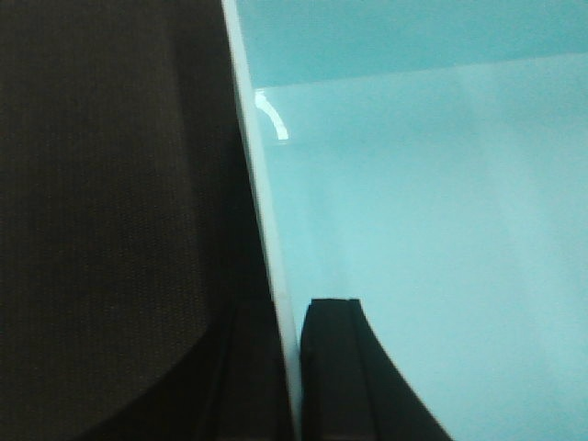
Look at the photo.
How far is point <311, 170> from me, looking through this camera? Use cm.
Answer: 23.8
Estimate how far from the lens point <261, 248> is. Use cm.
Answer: 22.4
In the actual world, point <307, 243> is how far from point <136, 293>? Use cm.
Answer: 8.6
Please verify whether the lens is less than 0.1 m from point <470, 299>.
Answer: no
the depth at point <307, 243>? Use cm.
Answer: 22.8
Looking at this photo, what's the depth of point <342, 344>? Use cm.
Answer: 8.9
